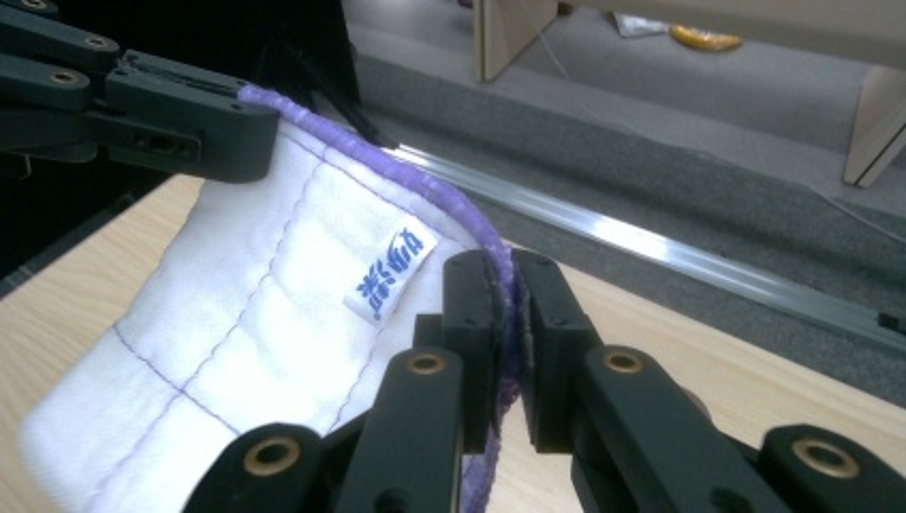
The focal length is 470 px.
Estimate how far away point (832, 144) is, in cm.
137.4
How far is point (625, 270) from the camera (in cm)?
115.5
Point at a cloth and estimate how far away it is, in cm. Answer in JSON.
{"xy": [319, 229], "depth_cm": 12.5}
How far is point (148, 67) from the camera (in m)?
0.122
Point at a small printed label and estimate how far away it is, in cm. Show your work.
Position in the image: (407, 246)
Edges: (361, 316), (422, 225)
Size in the image = sqrt((422 - 361)^2 + (316 - 225)^2) = 110 px
Physical size: about 2.8 cm
Distance from the camera = focal length * physical size / size in the image = 470 * 2.8 / 110 = 12.0 cm
